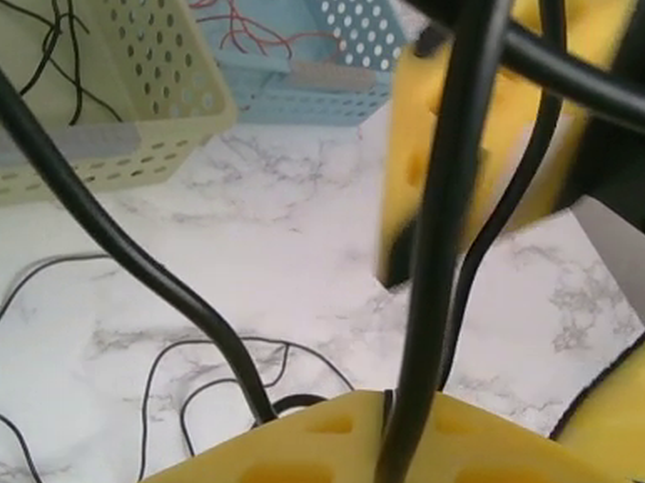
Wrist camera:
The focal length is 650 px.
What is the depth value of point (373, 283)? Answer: 49.5 centimetres.
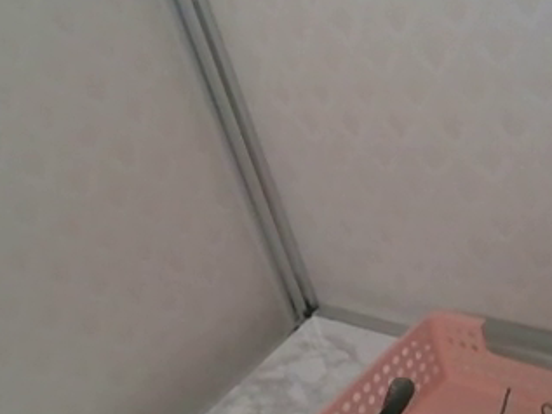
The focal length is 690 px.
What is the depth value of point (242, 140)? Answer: 87.1 centimetres.
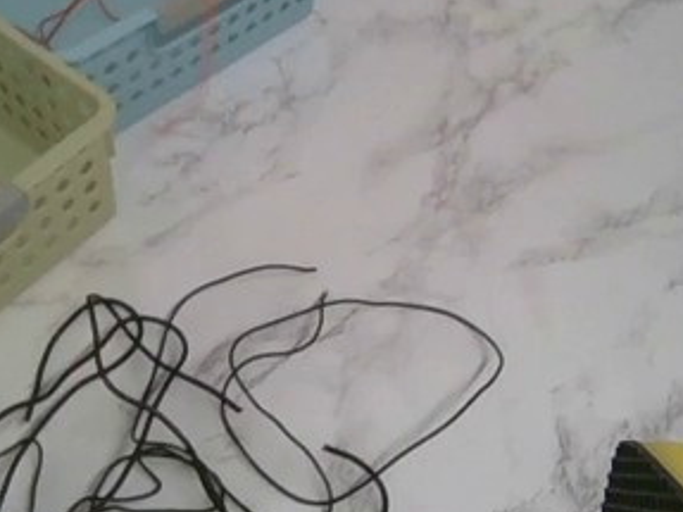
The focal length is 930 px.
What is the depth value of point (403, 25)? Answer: 60.5 centimetres.
